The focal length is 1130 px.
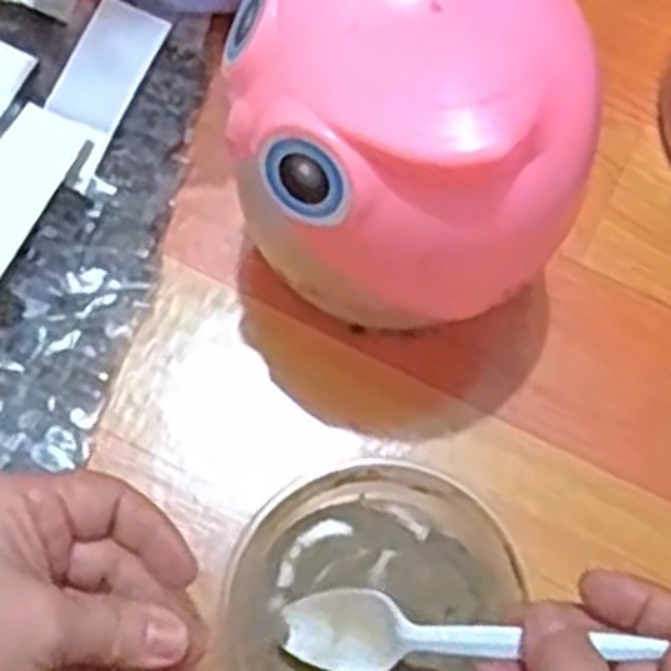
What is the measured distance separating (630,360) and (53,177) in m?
0.262

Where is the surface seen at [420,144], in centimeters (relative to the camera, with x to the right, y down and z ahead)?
(2.5, -5.6, 32.5)

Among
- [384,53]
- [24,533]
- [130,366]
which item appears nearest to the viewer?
[384,53]

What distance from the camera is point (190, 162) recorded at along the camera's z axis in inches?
19.95

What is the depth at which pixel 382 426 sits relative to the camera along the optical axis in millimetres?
480

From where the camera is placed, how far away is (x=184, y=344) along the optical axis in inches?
19.14

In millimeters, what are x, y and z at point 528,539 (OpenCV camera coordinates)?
(78, 82, 464)

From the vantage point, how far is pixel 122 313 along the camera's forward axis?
0.484 meters

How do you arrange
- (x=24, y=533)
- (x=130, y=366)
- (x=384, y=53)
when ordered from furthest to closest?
(x=130, y=366) → (x=24, y=533) → (x=384, y=53)

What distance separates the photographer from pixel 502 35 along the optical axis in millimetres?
334

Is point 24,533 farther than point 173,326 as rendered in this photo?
No

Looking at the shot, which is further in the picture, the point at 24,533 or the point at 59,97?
the point at 59,97

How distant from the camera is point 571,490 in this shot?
0.476 metres

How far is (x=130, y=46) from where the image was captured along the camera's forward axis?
511 mm

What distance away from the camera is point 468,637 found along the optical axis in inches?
15.58

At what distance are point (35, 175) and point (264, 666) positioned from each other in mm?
221

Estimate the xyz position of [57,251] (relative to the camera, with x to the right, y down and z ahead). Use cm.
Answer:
(-11.8, -3.6, 47.6)

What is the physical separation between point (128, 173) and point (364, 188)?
190 millimetres

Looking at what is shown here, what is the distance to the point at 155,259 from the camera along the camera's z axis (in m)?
0.491

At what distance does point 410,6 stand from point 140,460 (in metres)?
0.229

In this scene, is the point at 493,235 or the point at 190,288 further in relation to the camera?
the point at 190,288

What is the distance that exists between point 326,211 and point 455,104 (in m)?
0.053

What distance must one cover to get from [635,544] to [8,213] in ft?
0.959
